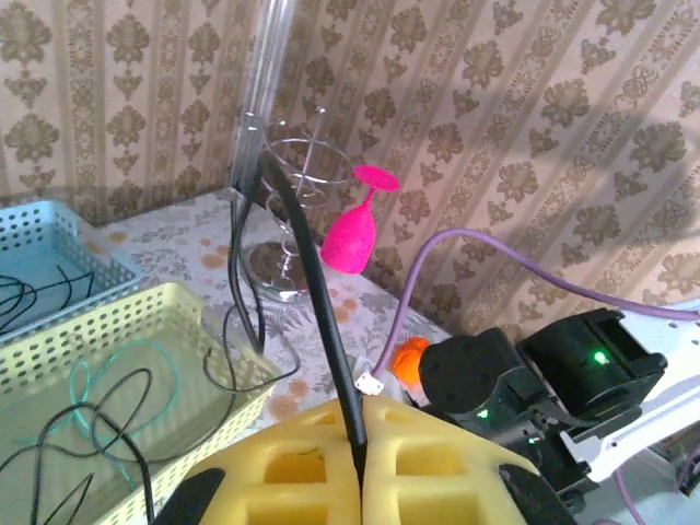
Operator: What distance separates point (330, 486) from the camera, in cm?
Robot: The camera is 6.0 cm from point (330, 486).
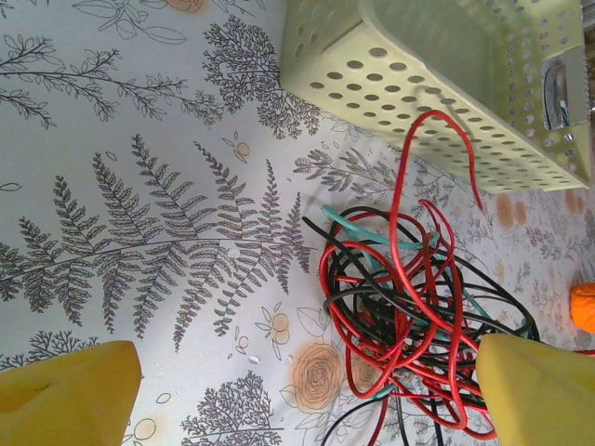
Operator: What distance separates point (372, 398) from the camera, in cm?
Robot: The camera is 24.0 cm from point (372, 398).
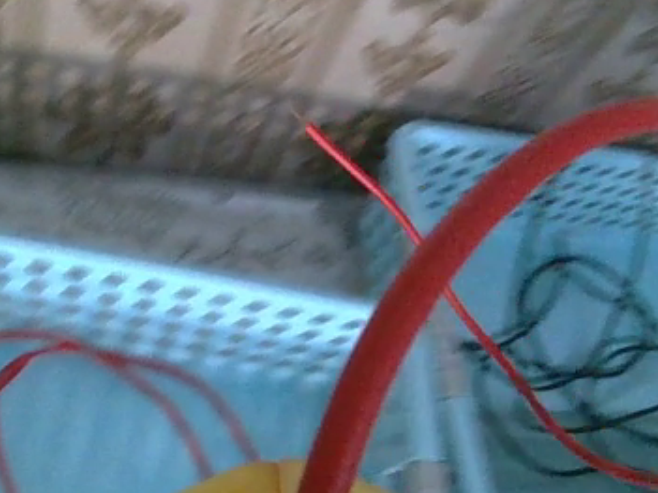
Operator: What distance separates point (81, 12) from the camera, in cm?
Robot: The camera is 31.9 cm from point (81, 12).
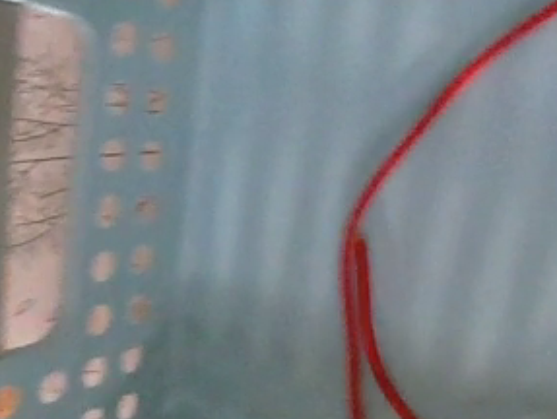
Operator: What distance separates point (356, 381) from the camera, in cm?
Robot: The camera is 20.8 cm from point (356, 381).
